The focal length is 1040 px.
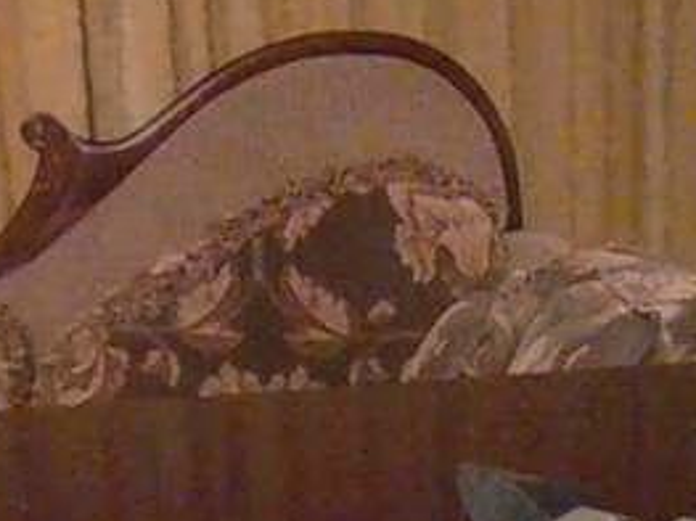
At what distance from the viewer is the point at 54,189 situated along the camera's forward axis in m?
1.719

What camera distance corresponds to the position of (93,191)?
1.722 m

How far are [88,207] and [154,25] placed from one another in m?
0.619

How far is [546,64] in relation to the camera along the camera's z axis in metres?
2.425

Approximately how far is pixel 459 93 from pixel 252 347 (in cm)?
61.7

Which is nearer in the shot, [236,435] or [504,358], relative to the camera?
[236,435]

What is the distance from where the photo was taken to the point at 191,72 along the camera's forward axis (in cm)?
220.4

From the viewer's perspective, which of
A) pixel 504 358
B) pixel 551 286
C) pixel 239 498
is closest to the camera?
pixel 239 498

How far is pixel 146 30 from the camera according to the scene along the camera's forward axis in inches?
85.59

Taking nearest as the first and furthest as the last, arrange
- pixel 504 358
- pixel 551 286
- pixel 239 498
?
pixel 239 498, pixel 504 358, pixel 551 286

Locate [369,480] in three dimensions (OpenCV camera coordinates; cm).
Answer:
(0.8, 10.1, 48.7)

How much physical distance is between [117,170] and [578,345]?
93.3 cm

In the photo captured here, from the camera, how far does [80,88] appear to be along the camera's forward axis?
84.72 inches

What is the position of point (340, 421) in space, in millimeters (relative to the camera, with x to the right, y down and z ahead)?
(-6, 86, 561)

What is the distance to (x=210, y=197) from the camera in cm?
165.5

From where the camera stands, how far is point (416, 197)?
5.093ft

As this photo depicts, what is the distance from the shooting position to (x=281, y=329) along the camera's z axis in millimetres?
1496

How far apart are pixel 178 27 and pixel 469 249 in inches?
37.76

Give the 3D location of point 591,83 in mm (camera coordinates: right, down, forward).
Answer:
(538, -403, 2462)

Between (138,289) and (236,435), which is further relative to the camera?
(138,289)

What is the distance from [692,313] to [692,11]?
1.463 metres

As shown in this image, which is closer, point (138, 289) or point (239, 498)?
point (239, 498)

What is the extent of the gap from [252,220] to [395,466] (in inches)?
41.11
